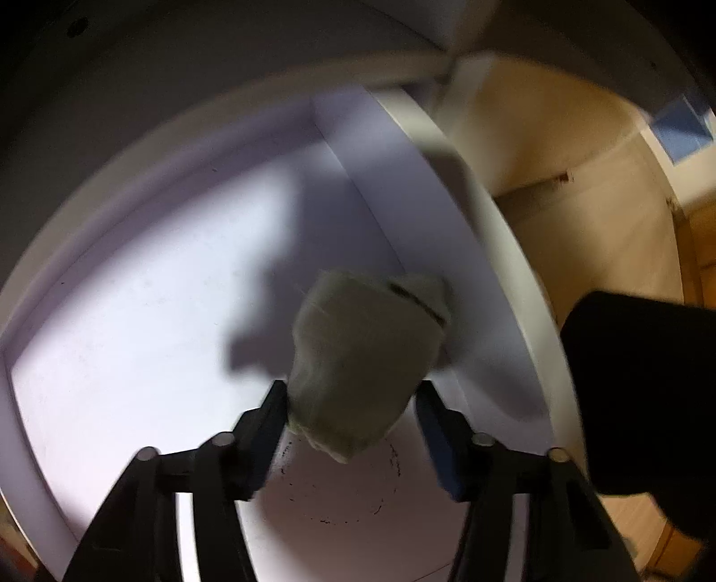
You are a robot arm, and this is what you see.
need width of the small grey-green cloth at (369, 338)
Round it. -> 5 centimetres
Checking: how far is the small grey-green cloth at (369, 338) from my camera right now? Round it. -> 10 centimetres
